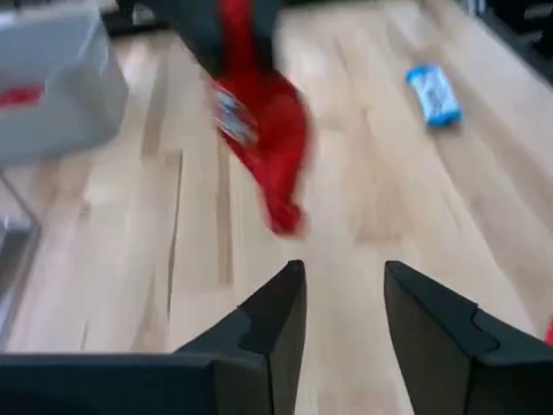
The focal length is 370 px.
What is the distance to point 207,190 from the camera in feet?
1.06

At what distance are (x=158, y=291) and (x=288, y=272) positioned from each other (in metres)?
0.20

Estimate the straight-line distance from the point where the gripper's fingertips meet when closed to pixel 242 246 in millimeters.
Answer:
176

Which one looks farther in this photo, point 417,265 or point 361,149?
point 361,149

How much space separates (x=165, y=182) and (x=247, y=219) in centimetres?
9.2

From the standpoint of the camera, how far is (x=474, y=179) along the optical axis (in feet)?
0.92

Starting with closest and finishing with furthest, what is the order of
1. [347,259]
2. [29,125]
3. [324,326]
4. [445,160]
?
[324,326], [347,259], [445,160], [29,125]

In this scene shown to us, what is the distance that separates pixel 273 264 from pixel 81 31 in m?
0.35

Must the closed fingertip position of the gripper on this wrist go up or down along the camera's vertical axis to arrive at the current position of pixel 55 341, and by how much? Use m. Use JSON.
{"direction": "down", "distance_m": 0.067}

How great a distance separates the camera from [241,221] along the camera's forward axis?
294 mm

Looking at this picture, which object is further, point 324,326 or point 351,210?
point 351,210

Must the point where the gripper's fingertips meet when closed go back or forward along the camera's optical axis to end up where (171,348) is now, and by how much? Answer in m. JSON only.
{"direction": "forward", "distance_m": 0.129}

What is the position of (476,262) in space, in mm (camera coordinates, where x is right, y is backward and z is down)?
(132, -235, 36)

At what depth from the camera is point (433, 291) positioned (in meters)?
0.08

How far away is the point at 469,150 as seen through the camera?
11.87 inches

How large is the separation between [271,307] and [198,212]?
0.24 metres

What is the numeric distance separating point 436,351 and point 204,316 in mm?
199

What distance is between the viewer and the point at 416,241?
25.4cm

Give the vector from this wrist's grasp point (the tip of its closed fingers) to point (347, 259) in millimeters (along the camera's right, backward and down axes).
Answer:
(29, -147, 16)

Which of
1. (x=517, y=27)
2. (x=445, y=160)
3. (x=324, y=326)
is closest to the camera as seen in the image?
(x=324, y=326)

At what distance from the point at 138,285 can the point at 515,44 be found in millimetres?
451

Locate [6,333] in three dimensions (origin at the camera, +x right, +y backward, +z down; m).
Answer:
(-0.180, -0.265, 0.085)

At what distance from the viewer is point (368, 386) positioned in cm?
20.0

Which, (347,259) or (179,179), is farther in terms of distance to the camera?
(179,179)

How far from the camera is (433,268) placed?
0.24 meters

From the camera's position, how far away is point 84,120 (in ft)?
1.21

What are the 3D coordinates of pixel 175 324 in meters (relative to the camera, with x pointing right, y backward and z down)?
(-0.065, -0.247, 0.075)
